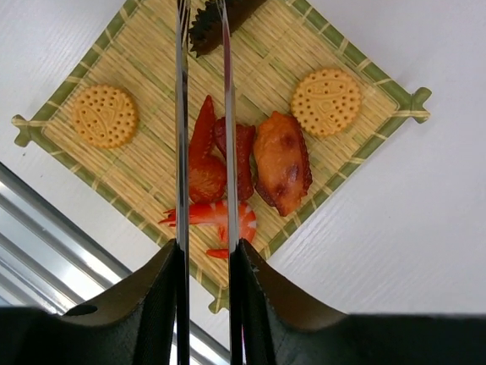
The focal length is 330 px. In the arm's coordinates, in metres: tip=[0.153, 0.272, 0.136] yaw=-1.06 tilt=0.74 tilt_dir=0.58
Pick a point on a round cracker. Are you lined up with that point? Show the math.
Round cracker: at (327, 98)
Where the gripper would land if it went straight down: (217, 206)
Error right in the picture ≈ 0.078 m
Error up in the picture ≈ 0.080 m
Picture right, in the arm's axes = (cos(yaw), sin(yaw)) = (cos(-1.06), sin(-1.06)) = (0.489, -0.872)
Picture up, in the arm's axes = (-sin(yaw), cos(yaw)) = (0.872, 0.489)
Move = error right * picture right + error up * picture up = 0.078 * (0.489, -0.872) + 0.080 * (0.872, 0.489) = (0.108, -0.029) m
Target = tip + move = (0.153, 0.272) + (0.108, -0.029) = (0.261, 0.243) m
Length of the move = sqrt(0.108^2 + (-0.029)^2) = 0.112 m
Lined up (within 0.02 m)? 0.112 >= 0.02, so no
